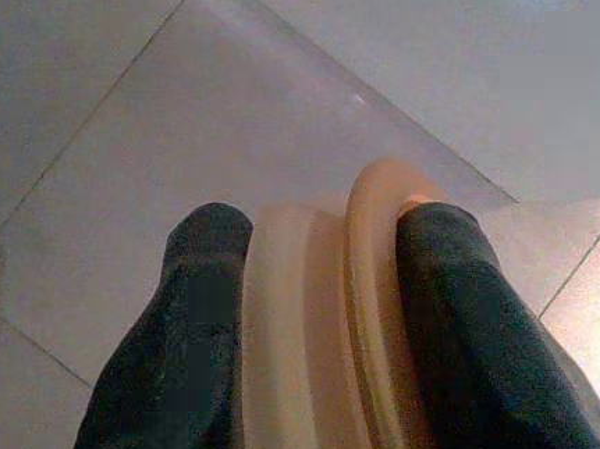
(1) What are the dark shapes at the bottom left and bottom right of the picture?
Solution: The gripper's two black fingers
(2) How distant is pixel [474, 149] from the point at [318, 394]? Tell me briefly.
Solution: Roughly 64.0 cm in a straight line.
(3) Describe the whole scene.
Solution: Two dark gripper fingers reach in from the bottom of the picture, with a smooth, rounded tan or peach-coloured object between them. The object has a raised rim or ridge along its right side. Behind it is a pale tiled surface with thin dark lines between the tiles.
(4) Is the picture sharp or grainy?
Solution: Grainy and a bit soft
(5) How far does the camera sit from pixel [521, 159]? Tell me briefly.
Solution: Roughly 61.2 cm from the viewpoint.
